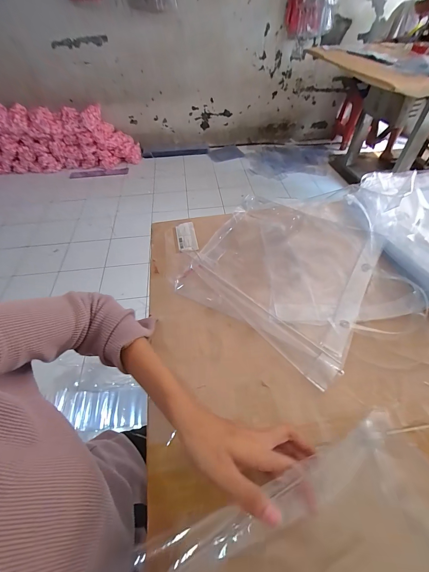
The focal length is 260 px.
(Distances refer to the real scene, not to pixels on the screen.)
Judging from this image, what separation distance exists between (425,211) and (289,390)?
1.420 feet

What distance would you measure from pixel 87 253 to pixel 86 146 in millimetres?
1127

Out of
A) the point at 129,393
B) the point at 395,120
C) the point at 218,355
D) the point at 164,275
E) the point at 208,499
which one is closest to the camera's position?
the point at 208,499

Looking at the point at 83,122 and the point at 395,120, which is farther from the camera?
the point at 83,122

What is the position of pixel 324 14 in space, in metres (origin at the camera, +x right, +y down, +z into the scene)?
(0.841, -2.076, 1.975)

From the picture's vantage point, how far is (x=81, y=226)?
74.11 inches

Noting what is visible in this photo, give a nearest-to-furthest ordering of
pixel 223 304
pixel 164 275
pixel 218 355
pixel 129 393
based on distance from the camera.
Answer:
pixel 218 355 → pixel 223 304 → pixel 164 275 → pixel 129 393

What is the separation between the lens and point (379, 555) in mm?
224

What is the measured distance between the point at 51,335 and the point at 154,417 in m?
0.156

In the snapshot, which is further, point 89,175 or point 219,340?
point 89,175

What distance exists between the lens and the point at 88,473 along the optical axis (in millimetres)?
255

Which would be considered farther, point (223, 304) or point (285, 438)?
point (223, 304)

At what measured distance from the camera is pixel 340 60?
1.790 m

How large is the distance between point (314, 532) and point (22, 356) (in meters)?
0.314

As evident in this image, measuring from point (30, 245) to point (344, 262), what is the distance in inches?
79.24

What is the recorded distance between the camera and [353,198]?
20.42 inches

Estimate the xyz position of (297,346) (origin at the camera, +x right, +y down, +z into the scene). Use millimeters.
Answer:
(115, 83, 357)

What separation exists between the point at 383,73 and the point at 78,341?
2116 millimetres

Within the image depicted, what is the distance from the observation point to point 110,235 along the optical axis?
1.892m

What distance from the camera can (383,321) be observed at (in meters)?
0.389

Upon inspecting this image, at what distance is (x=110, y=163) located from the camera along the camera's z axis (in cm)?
243.8

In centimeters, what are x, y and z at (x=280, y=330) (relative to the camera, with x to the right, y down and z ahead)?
(9.4, 6.4, 37.1)

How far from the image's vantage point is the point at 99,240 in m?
1.864
